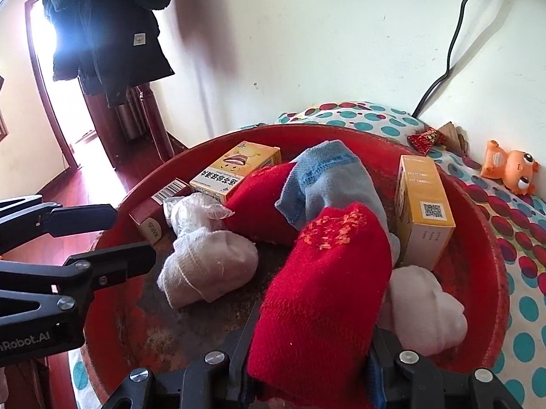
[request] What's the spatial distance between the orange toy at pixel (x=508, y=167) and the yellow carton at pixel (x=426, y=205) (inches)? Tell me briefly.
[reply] roughly 7.4 inches
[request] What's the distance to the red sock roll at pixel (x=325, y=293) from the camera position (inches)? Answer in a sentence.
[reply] I'd say 3.3 inches.
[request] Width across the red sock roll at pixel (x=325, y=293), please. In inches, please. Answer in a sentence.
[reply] That'd be about 1.7 inches.
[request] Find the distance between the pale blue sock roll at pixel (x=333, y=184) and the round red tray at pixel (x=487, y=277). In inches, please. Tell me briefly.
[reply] Close to 4.9 inches.
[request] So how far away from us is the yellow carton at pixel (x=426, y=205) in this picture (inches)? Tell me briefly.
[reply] Estimated at 6.4 inches.
